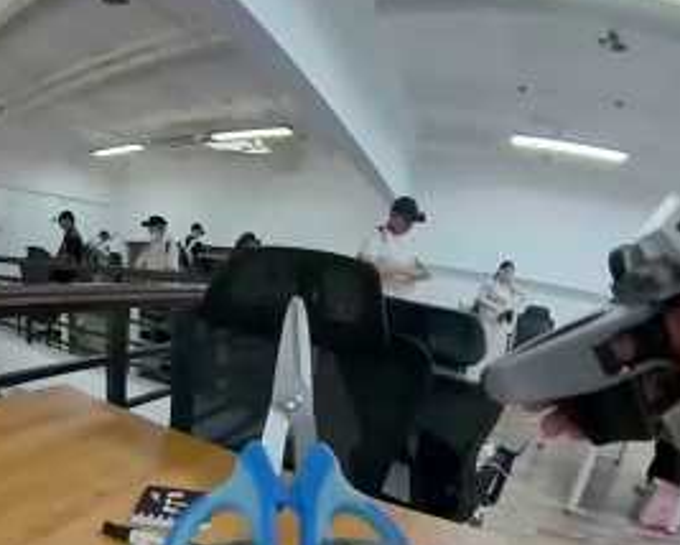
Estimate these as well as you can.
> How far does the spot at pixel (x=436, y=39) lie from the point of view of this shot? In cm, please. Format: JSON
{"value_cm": 373.6}
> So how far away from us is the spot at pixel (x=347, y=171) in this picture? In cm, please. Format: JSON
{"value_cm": 597.8}
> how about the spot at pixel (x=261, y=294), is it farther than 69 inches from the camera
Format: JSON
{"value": false}
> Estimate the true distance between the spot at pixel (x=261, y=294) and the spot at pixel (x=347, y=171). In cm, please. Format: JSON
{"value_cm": 550.0}
